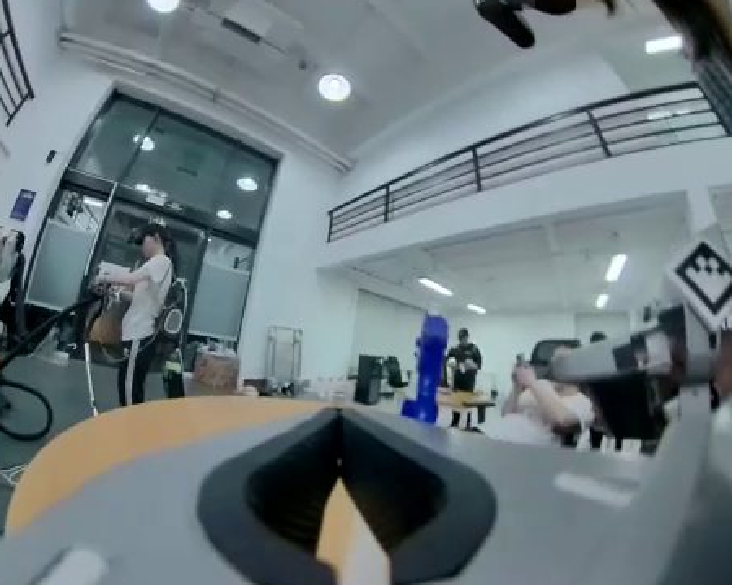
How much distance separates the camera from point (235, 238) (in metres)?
3.131

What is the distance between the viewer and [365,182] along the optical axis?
368.7 centimetres

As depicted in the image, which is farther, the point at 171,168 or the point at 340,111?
the point at 340,111

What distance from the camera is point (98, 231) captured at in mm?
1806

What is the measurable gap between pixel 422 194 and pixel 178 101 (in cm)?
352.8

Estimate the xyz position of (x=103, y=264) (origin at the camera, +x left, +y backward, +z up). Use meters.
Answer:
(3.016, -1.873, 0.336)

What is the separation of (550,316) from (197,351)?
6.232 m

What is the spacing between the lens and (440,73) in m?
2.698

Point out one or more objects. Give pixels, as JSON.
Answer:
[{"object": "bottle", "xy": [427, 366]}]

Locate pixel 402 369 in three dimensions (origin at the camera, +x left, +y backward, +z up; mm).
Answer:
(-790, -5082, -1618)

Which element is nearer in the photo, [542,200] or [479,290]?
[542,200]

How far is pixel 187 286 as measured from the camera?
2628 mm

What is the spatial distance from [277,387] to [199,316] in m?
1.406

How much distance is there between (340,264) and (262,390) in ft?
6.913

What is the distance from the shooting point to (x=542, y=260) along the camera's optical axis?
9.216ft

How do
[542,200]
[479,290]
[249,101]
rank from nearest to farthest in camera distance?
[542,200] < [249,101] < [479,290]

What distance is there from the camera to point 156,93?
6.460 feet

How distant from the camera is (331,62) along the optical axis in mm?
2642
